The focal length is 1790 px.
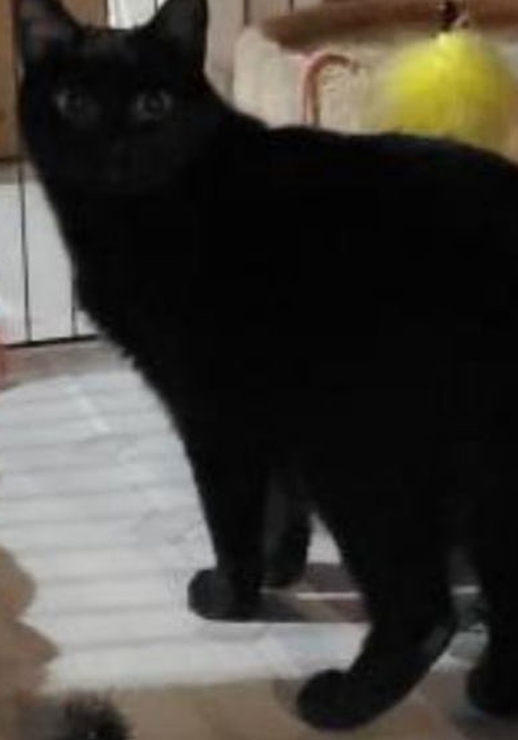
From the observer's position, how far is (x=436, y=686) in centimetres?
128

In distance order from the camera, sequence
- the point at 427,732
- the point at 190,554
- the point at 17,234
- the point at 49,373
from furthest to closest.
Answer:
the point at 17,234
the point at 49,373
the point at 190,554
the point at 427,732

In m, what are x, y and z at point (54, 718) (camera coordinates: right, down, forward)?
(-0.14, 0.24, 1.22)

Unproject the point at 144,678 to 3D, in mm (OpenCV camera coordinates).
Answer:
(-82, 221, 1293)

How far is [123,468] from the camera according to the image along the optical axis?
5.46ft

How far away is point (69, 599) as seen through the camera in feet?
4.65

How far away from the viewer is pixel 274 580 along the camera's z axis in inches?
56.3

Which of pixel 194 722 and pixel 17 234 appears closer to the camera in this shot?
pixel 194 722

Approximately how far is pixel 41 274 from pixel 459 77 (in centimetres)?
93

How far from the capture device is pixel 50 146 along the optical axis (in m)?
1.29

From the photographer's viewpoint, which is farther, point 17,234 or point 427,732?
point 17,234

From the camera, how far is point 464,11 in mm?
1872

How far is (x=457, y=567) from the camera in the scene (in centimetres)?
131

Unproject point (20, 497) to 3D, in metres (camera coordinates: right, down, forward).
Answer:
(-0.21, 0.11, 1.60)

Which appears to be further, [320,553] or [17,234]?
[17,234]

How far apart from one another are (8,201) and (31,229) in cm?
12

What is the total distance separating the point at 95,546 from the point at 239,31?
0.88 meters

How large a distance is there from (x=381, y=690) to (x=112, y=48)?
19.3 inches

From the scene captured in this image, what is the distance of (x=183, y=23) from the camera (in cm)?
130

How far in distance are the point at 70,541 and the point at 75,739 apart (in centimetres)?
35

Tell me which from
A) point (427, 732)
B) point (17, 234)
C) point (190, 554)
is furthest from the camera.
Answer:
point (17, 234)

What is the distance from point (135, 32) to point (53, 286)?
89 centimetres

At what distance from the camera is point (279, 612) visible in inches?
54.7
